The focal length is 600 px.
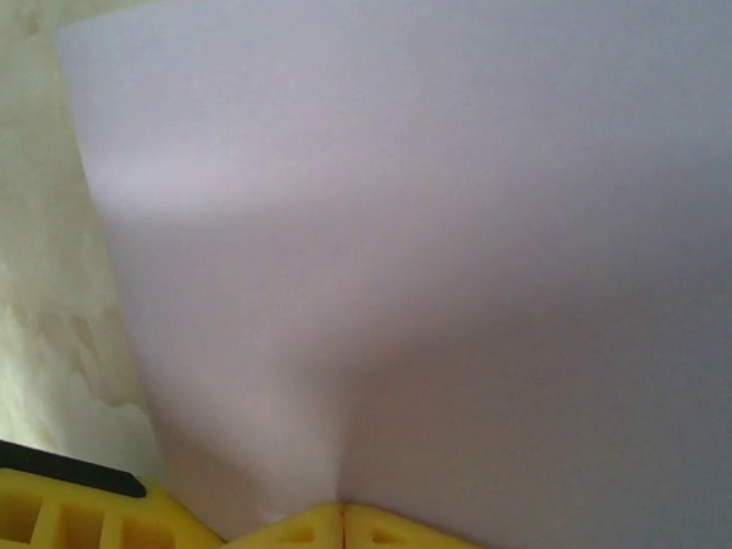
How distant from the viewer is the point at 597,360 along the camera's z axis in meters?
0.07

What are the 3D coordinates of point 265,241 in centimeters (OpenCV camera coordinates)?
(-1.6, -0.5, 9.6)

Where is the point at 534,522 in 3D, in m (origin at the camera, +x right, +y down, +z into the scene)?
(0.021, 0.031, 0.073)

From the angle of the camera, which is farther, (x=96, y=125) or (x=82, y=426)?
(x=82, y=426)

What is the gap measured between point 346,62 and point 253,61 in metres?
0.02

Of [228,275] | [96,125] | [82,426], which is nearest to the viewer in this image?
[228,275]

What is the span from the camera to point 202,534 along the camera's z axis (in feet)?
0.36

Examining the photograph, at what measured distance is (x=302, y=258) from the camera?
0.09m

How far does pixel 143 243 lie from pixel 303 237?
0.147ft

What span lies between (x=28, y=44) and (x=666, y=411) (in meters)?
0.15

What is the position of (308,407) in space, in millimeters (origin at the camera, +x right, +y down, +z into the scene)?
(-9, 21, 95)

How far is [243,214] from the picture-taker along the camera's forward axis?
0.324ft

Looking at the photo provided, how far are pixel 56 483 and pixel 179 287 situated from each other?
0.04m

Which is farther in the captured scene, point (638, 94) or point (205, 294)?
point (205, 294)

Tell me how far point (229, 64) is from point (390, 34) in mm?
31

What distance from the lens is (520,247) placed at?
7.0 cm

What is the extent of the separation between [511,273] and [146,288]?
0.08 m

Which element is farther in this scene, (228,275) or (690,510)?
(228,275)

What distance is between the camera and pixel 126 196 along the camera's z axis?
120 millimetres

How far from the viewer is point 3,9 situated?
142mm

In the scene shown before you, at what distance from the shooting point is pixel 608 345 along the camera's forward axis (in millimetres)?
65

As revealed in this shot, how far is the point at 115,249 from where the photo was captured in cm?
12.6

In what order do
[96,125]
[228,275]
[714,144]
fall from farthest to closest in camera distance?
[96,125]
[228,275]
[714,144]
